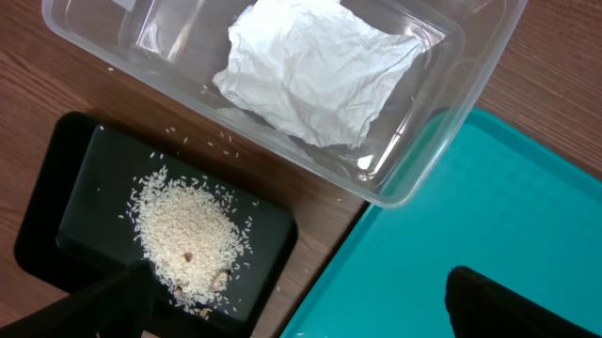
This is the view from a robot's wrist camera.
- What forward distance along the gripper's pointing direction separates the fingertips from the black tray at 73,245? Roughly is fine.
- 22 cm in the pointing direction.
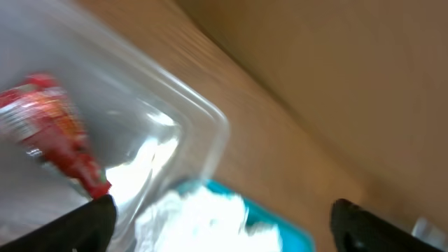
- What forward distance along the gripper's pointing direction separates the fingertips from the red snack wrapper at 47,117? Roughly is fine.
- 11 cm in the pointing direction.
